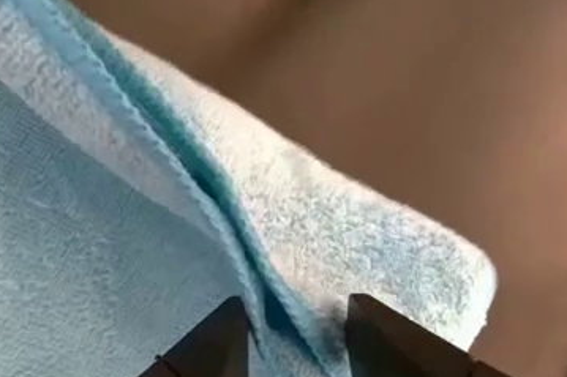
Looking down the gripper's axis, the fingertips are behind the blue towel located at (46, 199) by 57 millimeters.
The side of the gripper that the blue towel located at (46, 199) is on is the left.
